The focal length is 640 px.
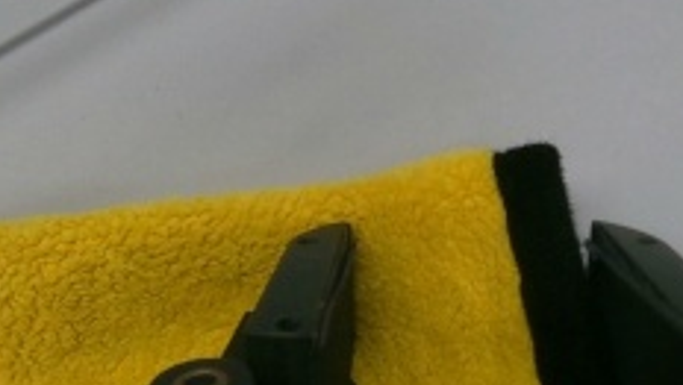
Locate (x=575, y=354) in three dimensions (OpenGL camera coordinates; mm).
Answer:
(33, -22, -85)

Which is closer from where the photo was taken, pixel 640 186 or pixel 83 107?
pixel 640 186

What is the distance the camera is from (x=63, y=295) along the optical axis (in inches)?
3.86

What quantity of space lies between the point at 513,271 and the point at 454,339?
0.042 feet

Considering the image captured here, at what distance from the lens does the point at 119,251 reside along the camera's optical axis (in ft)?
0.324

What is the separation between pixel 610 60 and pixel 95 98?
4.44 inches

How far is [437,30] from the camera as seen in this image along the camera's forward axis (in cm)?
14.4

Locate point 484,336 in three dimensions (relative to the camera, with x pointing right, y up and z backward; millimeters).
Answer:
(20, -20, -87)

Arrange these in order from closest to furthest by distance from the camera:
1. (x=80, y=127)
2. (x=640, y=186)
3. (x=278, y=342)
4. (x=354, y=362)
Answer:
1. (x=278, y=342)
2. (x=354, y=362)
3. (x=640, y=186)
4. (x=80, y=127)

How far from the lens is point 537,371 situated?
0.275ft

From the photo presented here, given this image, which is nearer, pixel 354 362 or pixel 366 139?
pixel 354 362

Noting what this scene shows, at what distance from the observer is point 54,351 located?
9.7 cm

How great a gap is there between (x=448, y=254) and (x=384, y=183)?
0.016 metres

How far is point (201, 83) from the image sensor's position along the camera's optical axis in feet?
0.481

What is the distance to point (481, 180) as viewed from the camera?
0.095 meters

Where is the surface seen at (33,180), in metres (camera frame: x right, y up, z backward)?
(-0.064, 0.002, -0.142)

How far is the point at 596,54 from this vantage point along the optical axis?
0.135 meters

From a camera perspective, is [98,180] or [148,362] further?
[98,180]

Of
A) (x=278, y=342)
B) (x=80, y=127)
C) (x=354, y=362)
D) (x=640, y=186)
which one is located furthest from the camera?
(x=80, y=127)

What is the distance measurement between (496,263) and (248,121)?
0.070 metres

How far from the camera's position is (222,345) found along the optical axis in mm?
98

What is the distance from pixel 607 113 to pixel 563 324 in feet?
0.198
